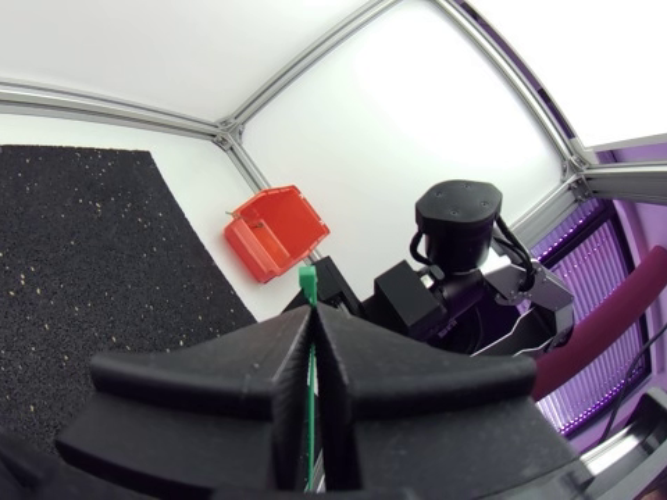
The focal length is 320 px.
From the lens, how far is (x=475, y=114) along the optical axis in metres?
0.71

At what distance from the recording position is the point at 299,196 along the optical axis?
2.395 ft

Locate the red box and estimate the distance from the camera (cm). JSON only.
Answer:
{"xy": [277, 232], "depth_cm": 75.9}

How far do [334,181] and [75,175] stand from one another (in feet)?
2.07

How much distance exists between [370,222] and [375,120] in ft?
0.90

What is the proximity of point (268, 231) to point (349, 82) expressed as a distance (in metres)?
0.45

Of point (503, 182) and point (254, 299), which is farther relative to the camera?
point (503, 182)

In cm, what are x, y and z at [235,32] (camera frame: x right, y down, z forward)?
(-20.0, -45.5, 52.3)

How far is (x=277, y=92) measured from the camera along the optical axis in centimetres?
79.4

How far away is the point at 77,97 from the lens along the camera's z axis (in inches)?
13.49

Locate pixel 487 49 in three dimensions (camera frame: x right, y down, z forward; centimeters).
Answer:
(42.4, -52.3, 64.5)

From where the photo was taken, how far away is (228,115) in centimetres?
80.9

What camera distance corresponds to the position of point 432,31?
0.68m

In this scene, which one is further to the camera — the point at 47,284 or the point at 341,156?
the point at 341,156

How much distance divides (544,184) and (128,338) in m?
0.94

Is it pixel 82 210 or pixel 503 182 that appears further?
pixel 503 182

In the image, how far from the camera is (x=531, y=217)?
70.3 centimetres

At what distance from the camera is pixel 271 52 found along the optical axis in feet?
2.19
